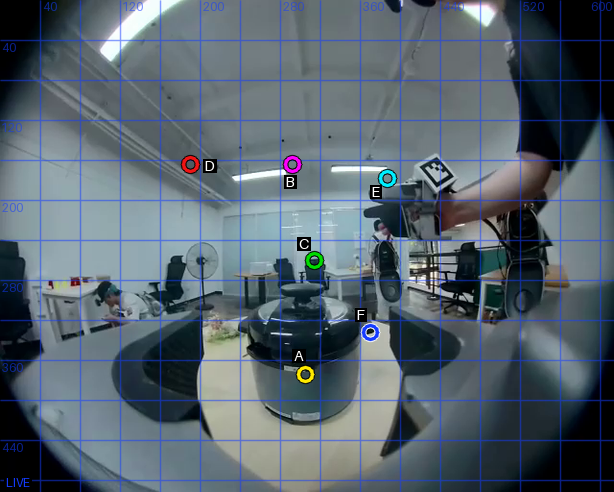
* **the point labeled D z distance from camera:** 285 cm
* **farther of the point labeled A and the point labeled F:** the point labeled F
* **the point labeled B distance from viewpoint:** 388 cm
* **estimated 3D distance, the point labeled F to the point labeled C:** 339 cm
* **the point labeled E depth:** 411 cm
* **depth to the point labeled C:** 364 cm
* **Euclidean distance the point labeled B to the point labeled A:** 447 cm
